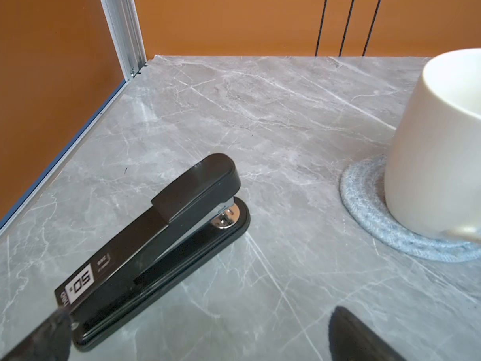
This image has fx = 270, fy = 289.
[INFO] the black stapler seen at [159, 242] side-to-side offset relative to the gripper: 0.025 m left.
[INFO] TCP to the black stapler seen at [159, 242] along tool axis: 0.076 m.
